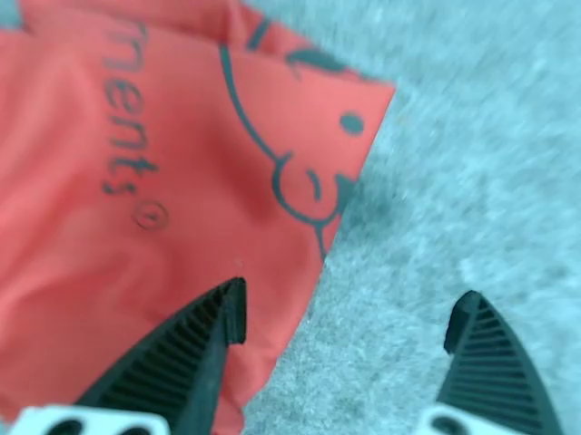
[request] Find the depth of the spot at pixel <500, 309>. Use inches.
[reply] 6.2
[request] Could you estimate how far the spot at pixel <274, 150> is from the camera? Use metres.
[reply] 0.174
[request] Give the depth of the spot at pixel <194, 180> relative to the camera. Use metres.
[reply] 0.173
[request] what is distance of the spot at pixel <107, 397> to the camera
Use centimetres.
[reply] 8.0
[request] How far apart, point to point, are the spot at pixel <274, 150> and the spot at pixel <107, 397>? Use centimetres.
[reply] 11.7
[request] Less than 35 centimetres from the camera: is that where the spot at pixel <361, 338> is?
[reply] Yes.
